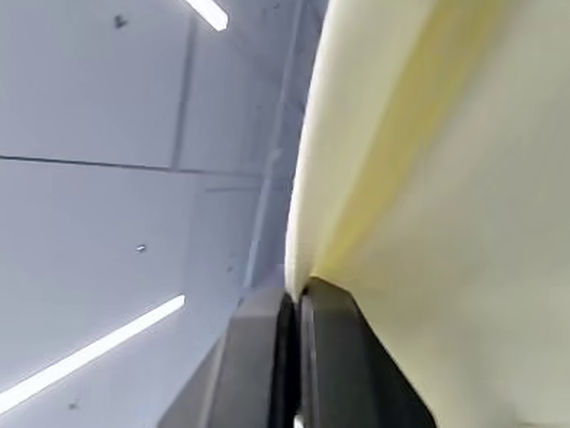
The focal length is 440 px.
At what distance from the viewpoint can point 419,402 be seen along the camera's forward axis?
6.0cm

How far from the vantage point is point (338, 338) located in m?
0.068

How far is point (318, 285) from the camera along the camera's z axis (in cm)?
7.8

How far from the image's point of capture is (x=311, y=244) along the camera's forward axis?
0.276 feet

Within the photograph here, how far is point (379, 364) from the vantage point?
6.4 cm

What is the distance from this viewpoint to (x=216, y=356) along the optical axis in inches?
2.66

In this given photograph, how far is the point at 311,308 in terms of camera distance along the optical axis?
7.7 cm

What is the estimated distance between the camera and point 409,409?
0.058 meters

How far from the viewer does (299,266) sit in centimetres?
8.2

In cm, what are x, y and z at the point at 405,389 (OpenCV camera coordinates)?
(1.8, 2.6, 6.1)
